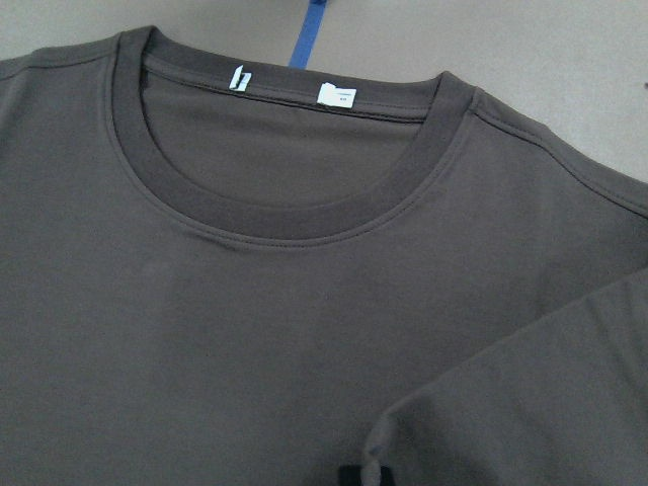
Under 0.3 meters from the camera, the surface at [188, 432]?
Yes.

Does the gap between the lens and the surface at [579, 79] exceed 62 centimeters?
No.

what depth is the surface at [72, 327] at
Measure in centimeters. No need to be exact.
It's about 22 centimeters away.

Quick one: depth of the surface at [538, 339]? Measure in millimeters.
Around 207 millimeters.

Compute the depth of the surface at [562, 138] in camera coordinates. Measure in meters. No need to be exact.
The depth is 0.24 meters.

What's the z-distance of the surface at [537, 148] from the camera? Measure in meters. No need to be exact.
That's 0.24 meters.

